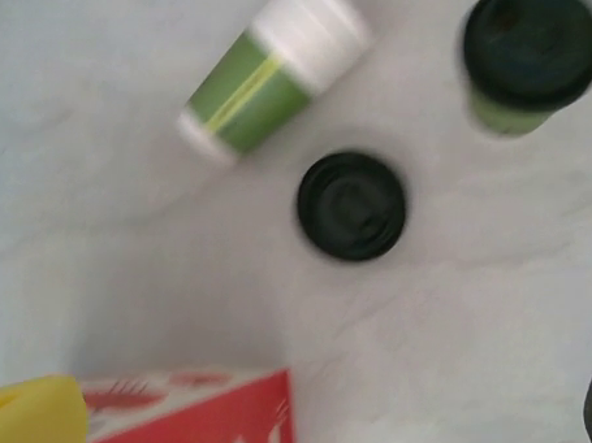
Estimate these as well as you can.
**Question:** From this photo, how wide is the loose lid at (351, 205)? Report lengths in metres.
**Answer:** 0.089 metres

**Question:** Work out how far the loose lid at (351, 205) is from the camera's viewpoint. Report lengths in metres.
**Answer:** 0.414 metres

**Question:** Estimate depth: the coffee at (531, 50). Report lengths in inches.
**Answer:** 12.1 inches

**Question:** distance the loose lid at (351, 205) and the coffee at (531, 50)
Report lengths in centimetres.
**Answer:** 17.6 centimetres

